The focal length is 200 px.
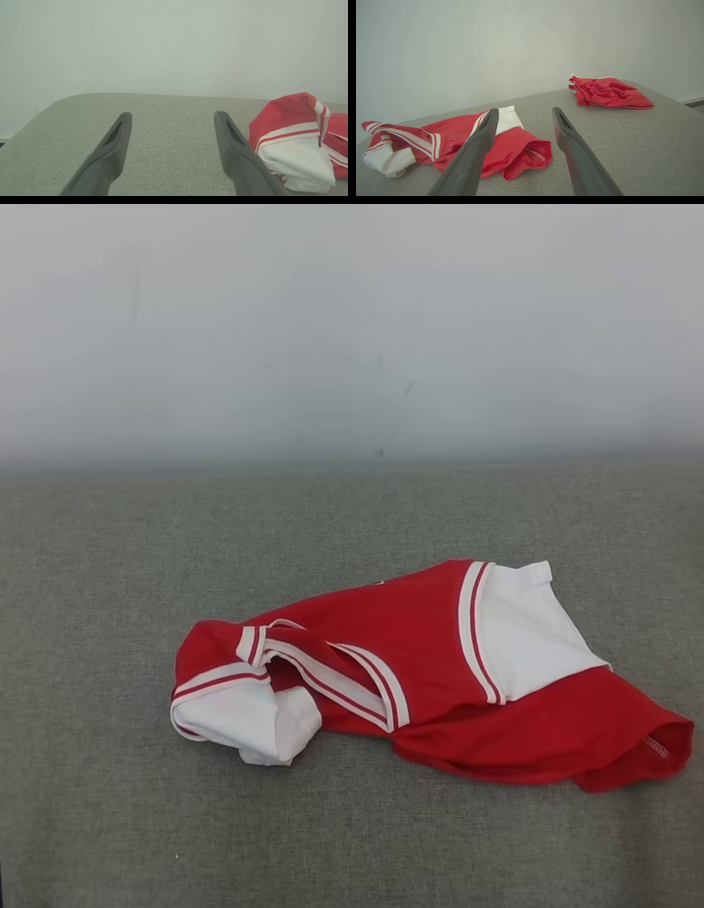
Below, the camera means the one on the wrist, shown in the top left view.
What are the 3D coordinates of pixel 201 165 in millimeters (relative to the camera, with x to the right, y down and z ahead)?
(39, 93, 271)

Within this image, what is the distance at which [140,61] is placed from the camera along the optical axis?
62.7cm

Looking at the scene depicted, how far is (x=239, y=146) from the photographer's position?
8.4 cm

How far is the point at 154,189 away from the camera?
0.771ft

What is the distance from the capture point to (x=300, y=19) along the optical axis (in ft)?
1.921

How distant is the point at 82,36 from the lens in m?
0.598

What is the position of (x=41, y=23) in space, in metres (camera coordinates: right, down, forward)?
(-0.388, -0.220, 0.581)

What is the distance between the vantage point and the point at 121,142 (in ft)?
0.285

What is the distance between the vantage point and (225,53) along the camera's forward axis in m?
0.621

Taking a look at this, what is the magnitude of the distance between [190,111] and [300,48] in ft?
1.466

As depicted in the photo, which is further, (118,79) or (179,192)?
(118,79)

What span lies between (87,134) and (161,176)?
157mm

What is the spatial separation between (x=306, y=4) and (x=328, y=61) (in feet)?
0.637

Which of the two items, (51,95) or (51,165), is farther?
(51,95)

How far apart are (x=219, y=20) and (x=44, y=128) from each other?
1.686 feet

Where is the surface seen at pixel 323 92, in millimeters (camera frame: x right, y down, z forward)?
(506, -19, 670)

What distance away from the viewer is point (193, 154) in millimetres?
288

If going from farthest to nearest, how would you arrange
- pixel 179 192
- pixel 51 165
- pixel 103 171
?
pixel 51 165
pixel 179 192
pixel 103 171

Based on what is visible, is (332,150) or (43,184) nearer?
(43,184)

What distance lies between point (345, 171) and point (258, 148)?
0.442 feet

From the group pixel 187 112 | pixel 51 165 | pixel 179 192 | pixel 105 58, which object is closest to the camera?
pixel 179 192

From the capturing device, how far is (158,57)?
62.2 centimetres

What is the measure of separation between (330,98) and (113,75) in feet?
2.399
